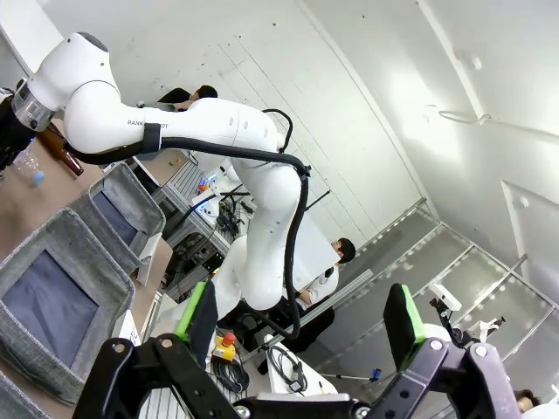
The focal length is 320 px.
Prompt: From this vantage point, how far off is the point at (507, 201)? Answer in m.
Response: Depth: 2.38 metres.

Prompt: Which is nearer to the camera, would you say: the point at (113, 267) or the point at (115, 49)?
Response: The point at (113, 267), I think.

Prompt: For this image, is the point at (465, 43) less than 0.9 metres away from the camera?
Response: No

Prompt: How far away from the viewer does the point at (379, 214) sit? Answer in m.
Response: The point at (379, 214) sits about 3.84 metres away.

